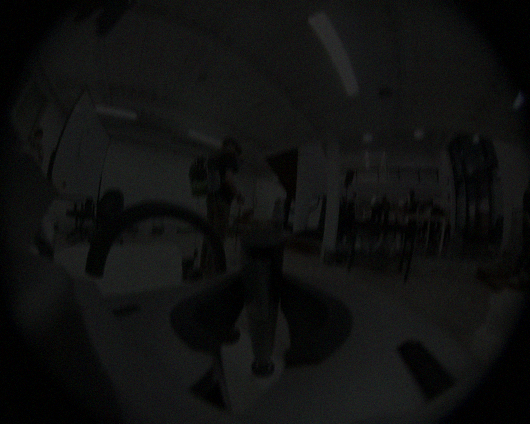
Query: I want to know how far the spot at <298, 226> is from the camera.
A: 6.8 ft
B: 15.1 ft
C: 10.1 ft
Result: C
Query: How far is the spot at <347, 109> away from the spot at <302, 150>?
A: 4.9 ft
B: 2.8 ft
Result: A
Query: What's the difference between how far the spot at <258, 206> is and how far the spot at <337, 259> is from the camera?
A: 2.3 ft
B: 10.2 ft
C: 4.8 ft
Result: B
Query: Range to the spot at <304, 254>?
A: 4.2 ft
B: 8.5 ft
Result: B
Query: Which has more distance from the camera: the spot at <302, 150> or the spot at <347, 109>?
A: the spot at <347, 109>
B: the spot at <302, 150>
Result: B
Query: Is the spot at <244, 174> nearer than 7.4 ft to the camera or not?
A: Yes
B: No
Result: B
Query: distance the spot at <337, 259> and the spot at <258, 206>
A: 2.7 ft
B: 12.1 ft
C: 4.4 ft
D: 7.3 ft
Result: B
